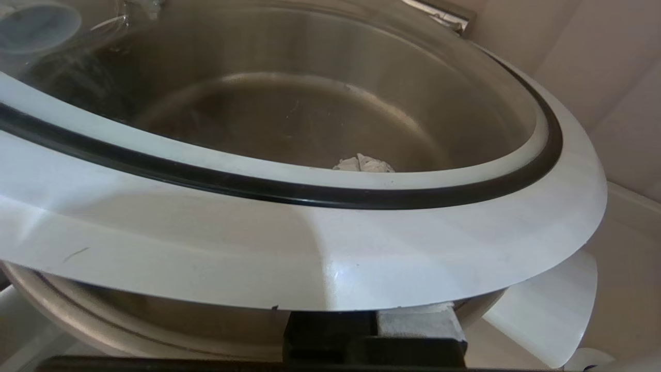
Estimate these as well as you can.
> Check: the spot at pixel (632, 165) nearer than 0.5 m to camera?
Yes
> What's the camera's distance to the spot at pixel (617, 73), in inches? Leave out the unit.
11.1
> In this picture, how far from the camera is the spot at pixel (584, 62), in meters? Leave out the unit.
0.289
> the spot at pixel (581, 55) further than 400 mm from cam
No
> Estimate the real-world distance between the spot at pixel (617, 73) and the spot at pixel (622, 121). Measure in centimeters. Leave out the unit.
4.7
